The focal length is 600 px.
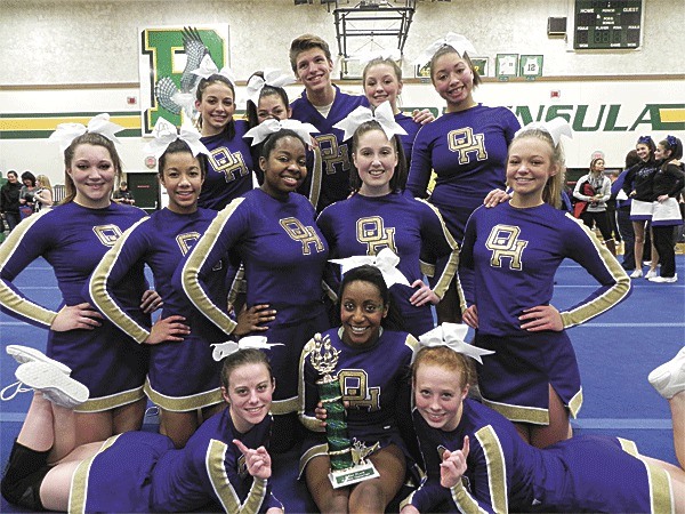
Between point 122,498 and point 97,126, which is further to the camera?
point 97,126

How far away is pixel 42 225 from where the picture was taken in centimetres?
291

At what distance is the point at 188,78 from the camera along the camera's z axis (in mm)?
14523

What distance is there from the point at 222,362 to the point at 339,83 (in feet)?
40.6

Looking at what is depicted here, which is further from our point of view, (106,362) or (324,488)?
(106,362)

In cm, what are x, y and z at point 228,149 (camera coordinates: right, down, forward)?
(-70, -66, 365)

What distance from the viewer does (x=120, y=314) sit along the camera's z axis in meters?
2.86

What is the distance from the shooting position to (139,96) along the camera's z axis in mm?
15031

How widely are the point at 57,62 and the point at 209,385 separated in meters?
14.8

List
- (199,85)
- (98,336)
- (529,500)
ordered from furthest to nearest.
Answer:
(199,85) > (98,336) > (529,500)

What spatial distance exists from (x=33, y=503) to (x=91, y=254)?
1136 millimetres

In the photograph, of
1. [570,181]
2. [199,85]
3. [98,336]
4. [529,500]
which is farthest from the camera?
[570,181]

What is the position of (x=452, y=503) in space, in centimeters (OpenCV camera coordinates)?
(45, 101, 245)

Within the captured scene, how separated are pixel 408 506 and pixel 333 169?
2.22 m

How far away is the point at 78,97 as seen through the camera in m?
15.2

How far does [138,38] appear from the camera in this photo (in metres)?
14.7

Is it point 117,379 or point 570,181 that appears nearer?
point 117,379

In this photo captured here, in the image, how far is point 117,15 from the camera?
14.8m

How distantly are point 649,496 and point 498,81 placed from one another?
13.5m

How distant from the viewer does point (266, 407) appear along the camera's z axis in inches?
95.8

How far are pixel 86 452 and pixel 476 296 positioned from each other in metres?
1.97

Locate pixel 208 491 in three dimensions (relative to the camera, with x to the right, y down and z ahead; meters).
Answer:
(-0.53, 0.93, 2.37)

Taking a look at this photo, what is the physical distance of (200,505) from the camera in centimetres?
248
